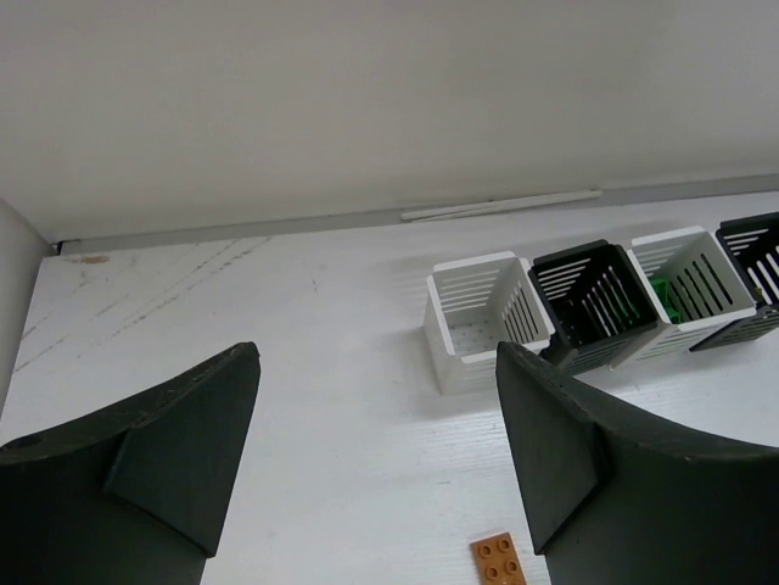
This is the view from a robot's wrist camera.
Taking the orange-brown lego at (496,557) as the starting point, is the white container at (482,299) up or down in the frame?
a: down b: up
b

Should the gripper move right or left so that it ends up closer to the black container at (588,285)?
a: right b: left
a

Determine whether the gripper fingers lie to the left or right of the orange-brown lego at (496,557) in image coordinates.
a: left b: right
a

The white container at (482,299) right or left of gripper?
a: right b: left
a

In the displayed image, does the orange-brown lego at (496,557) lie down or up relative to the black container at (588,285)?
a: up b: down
b

